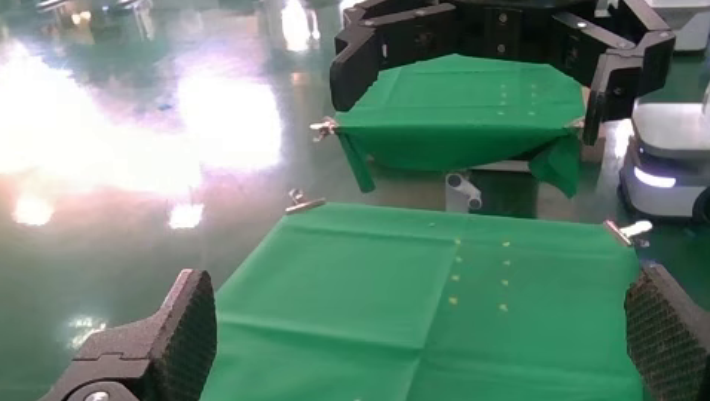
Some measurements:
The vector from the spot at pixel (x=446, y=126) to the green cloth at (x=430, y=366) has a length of 0.80 m.
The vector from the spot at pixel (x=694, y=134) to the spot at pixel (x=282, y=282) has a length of 1.11 m.
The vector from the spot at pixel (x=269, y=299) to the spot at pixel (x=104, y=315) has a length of 0.81 m.
